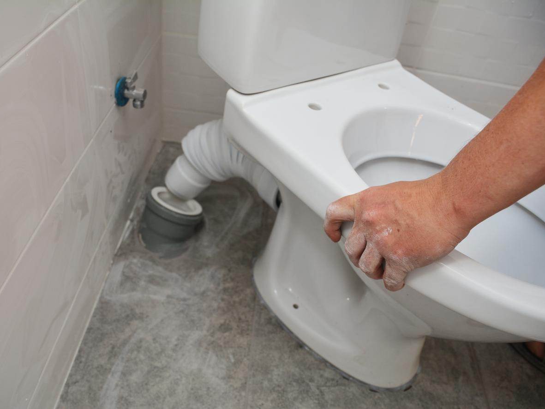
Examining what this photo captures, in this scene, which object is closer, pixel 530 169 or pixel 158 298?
pixel 530 169

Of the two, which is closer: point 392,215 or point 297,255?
point 392,215

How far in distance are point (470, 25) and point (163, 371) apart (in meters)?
0.89

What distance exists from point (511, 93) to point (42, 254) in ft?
3.21

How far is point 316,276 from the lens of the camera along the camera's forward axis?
0.78m

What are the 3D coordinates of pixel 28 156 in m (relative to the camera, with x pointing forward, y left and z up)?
(0.46, 0.25, 0.05)

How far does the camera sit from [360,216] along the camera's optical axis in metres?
0.44

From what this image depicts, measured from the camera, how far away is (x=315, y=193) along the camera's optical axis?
1.67 ft

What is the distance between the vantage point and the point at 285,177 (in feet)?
1.79

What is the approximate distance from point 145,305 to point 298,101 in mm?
481

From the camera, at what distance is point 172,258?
92 centimetres

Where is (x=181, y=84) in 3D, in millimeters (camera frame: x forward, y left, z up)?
(1036, 214, 282)

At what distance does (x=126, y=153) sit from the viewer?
0.85 meters

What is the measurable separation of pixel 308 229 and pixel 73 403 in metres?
0.46

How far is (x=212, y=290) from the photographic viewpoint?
2.89 feet

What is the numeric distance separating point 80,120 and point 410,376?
2.27 ft

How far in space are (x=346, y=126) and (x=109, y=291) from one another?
21.4 inches

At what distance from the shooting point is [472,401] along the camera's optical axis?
2.62ft

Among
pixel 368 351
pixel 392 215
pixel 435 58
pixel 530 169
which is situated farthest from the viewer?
pixel 435 58

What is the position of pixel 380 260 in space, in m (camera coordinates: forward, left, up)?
(0.43, -0.11, -0.05)

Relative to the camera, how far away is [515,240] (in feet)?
2.12

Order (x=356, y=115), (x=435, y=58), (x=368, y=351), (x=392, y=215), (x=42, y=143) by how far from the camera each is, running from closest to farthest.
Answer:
(x=392, y=215) < (x=42, y=143) < (x=356, y=115) < (x=368, y=351) < (x=435, y=58)
